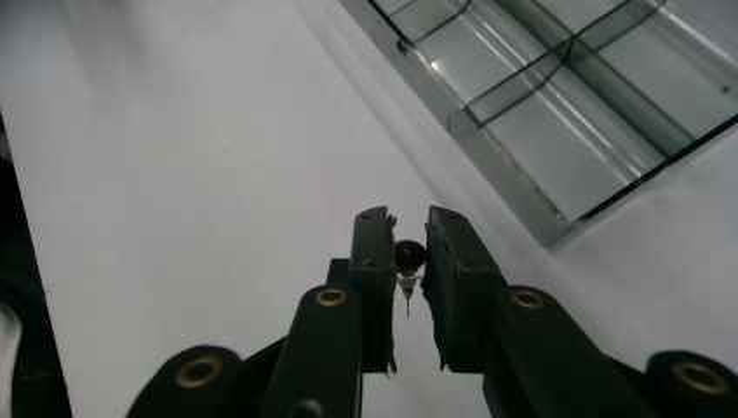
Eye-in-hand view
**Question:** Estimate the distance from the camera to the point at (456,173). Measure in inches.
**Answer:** approximately 6.6 in

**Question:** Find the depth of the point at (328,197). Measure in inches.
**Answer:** approximately 7.0 in

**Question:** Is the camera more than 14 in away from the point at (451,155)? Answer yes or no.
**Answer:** no

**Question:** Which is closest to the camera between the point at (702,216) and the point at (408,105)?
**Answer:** the point at (702,216)

